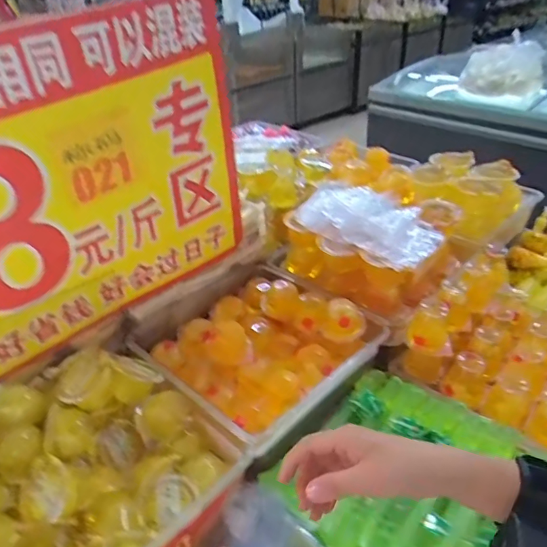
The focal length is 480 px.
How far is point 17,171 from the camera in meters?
0.492

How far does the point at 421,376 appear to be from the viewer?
30.85 inches

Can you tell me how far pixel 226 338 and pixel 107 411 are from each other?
7.91 inches

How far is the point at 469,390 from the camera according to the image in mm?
731

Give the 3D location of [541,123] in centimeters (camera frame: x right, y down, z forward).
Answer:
(139.3, -77.9, 250.8)

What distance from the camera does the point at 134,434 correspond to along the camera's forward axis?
0.633 metres

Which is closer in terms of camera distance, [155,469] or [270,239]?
[155,469]

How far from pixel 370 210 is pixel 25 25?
539 mm

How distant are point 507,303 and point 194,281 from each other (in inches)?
21.04

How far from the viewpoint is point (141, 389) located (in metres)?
0.636

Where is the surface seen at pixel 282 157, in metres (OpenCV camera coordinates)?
(0.019, -0.253, 1.050)

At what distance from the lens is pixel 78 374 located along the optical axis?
0.614 m

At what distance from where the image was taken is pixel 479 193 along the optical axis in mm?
903

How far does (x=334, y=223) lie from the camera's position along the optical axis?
0.813m

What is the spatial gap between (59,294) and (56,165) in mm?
173

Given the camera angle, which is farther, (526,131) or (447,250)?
(526,131)

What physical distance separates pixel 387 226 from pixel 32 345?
0.544 meters

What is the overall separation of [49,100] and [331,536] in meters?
0.559

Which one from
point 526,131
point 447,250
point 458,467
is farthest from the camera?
point 526,131

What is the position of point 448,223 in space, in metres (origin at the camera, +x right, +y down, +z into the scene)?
(0.309, -0.087, 0.850)

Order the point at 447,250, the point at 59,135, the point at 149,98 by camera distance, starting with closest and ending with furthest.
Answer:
1. the point at 59,135
2. the point at 149,98
3. the point at 447,250

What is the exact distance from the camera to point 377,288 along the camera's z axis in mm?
799

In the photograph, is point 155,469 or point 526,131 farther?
point 526,131
